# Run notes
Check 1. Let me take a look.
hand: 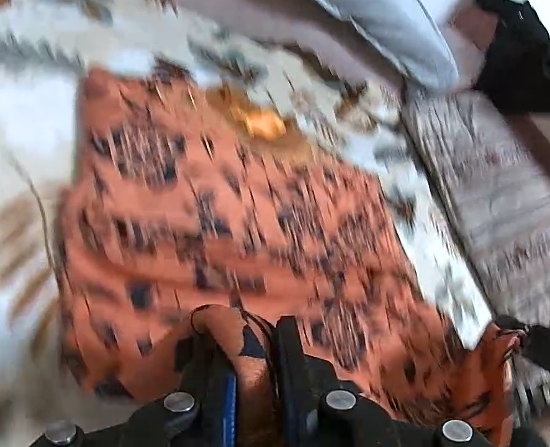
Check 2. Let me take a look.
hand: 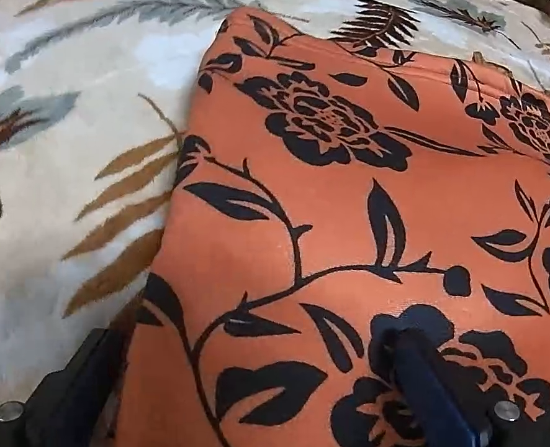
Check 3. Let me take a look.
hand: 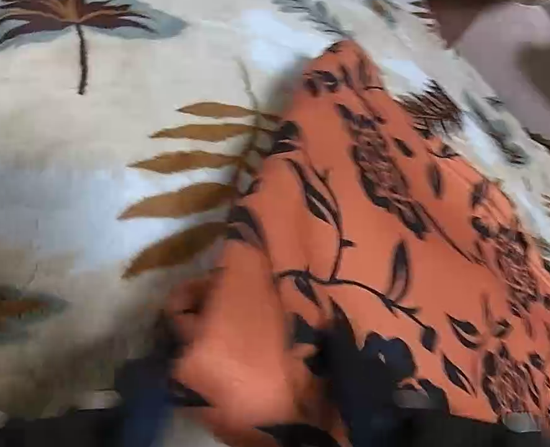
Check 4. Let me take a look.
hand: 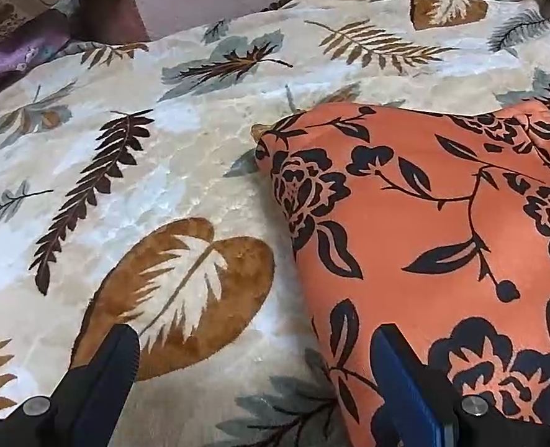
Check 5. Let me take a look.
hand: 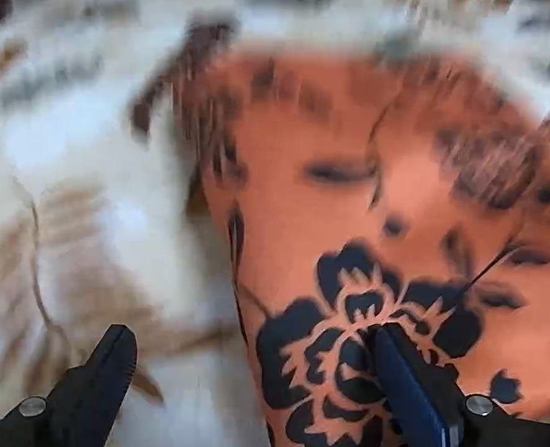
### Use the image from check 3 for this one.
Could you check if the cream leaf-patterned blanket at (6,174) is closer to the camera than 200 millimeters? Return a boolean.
True

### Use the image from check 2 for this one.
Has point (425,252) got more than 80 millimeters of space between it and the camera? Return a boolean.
True

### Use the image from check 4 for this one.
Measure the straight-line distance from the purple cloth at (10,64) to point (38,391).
473 millimeters.

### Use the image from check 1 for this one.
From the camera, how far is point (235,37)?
664 millimeters.

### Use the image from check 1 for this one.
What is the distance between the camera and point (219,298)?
280 millimeters.

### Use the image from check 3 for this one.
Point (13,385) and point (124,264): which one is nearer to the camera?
Point (13,385).

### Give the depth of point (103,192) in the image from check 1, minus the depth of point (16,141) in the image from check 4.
-128 millimeters.

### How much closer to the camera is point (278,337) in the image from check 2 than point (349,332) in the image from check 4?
41 millimeters.

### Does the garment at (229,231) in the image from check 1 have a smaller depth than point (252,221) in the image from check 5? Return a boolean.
False

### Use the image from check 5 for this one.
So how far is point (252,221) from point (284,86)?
84 millimeters.

